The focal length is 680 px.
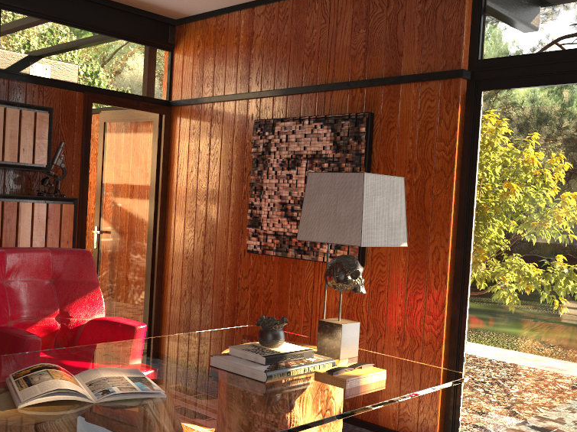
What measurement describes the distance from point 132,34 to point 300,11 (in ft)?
4.28

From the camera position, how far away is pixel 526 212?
11.0 feet

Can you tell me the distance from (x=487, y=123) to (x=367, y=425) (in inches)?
69.5

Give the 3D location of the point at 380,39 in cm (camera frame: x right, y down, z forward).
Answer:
(51, -99, 386)

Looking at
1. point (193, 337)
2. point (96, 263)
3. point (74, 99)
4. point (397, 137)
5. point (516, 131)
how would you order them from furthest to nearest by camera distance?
point (96, 263) → point (74, 99) → point (397, 137) → point (516, 131) → point (193, 337)

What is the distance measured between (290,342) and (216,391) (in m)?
0.88

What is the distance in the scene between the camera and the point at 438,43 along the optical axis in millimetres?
3618

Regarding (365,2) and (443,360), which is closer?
(443,360)

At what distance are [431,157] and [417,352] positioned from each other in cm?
104

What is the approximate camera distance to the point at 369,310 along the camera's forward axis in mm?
3855

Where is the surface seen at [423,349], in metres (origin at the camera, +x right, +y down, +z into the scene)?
(0.71, 0.70, 3.62)

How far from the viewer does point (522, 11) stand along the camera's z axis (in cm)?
341

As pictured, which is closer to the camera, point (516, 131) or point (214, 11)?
point (516, 131)

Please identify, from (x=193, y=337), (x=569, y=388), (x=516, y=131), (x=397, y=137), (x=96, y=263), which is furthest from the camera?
(x=96, y=263)

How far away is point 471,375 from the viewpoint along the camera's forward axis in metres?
3.52

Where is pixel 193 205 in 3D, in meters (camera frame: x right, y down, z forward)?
(-0.69, -0.08, 4.90)

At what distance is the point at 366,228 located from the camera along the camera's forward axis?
8.32ft

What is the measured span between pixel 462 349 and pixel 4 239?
262 cm

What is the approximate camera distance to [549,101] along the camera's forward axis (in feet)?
10.9

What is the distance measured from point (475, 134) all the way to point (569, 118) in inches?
18.2

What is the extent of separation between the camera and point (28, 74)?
4.26 metres

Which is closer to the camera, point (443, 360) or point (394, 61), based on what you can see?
point (443, 360)

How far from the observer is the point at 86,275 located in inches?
129
